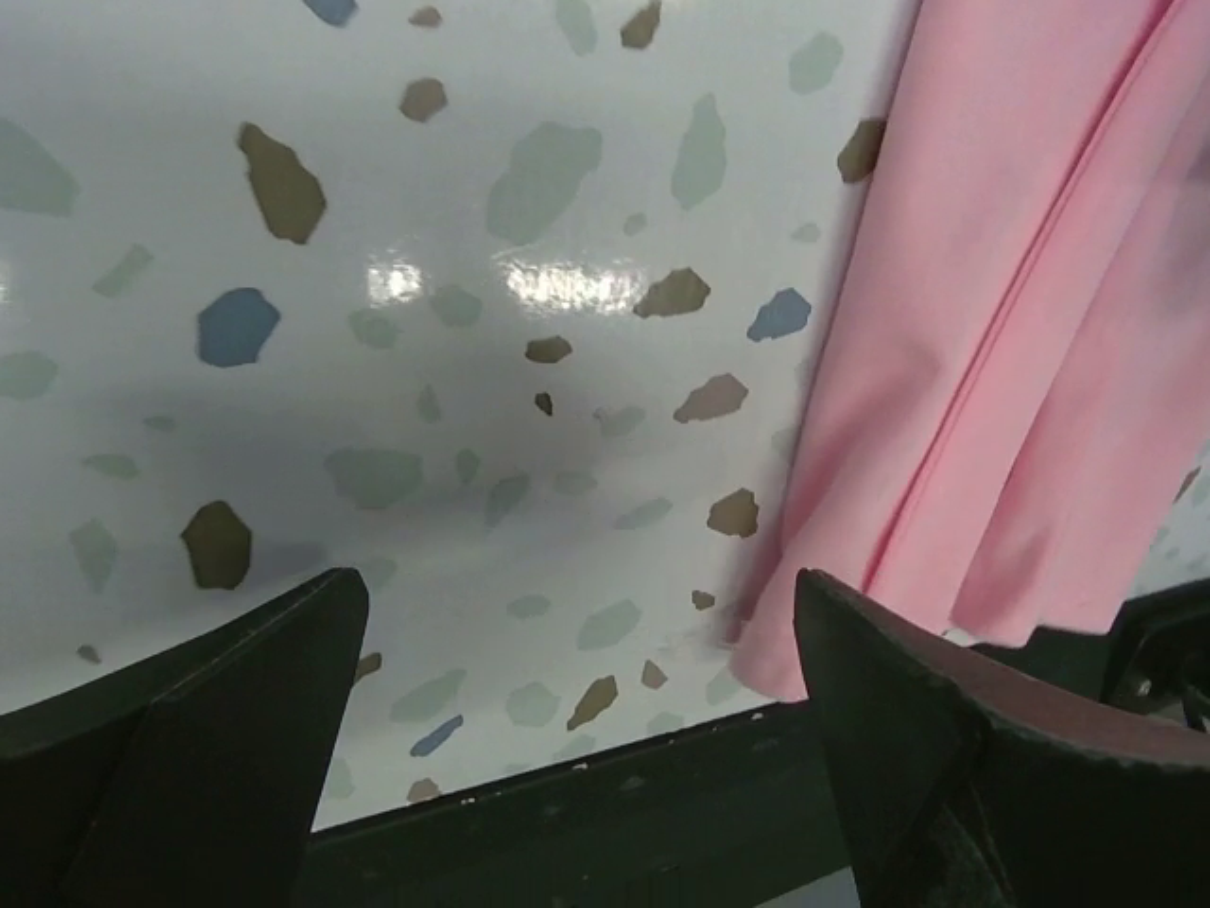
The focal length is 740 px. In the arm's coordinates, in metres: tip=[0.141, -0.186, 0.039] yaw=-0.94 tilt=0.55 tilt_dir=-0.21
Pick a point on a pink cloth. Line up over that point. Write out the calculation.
Pink cloth: pixel (1006, 424)
Where the gripper would land: (524, 506)
Gap right in the picture ≈ 0.143 m
Gap up in the picture ≈ 0.001 m
Picture right, in the arm's axes = (cos(yaw), sin(yaw)) = (cos(-0.94), sin(-0.94)) = (0.590, -0.808)
Picture up, in the arm's axes = (-sin(yaw), cos(yaw)) = (0.808, 0.590)
Move = gap right × picture right + gap up × picture up = 0.143 × (0.590, -0.808) + 0.001 × (0.808, 0.590) = (0.085, -0.115) m
Goal = tip + move = (0.141, -0.186) + (0.085, -0.115) = (0.226, -0.301) m
Length of the move = √(0.085² + (-0.115)²) = 0.143 m
Lined up to begin with (within 0.02 m)? 0.143 ≥ 0.02, so no
